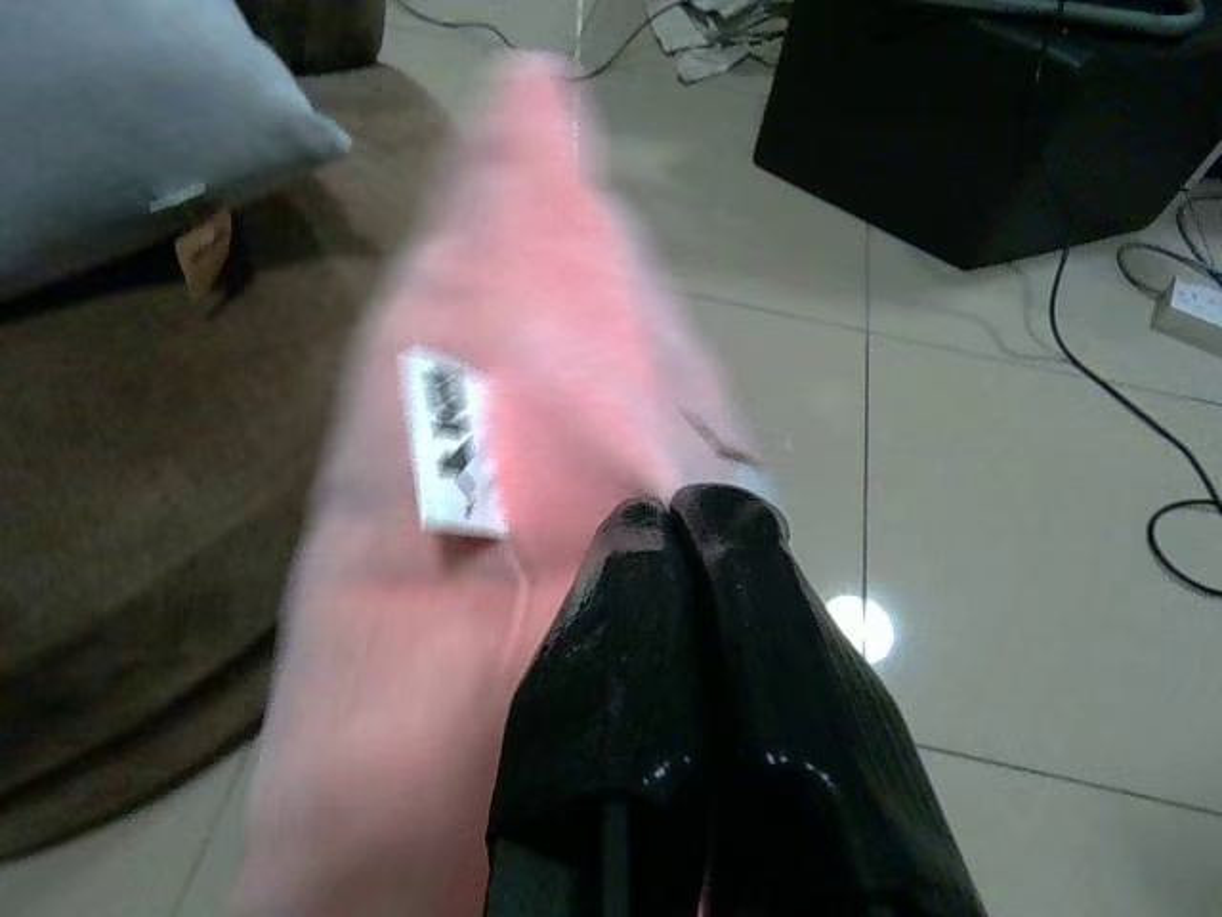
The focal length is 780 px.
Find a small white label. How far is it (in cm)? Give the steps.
Pixel: (447, 440)
Edges: (410, 448), (493, 439)
Apparent span = √((493 − 410)² + (448 − 439)²) = 83 px
True span ≈ 1.4 cm
Distance = focal length × true span ÷ apparent span = 780 × 1.4 ÷ 83 = 13.2 cm
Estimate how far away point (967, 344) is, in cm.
106.0
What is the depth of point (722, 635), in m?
0.065
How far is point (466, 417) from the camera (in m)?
0.135
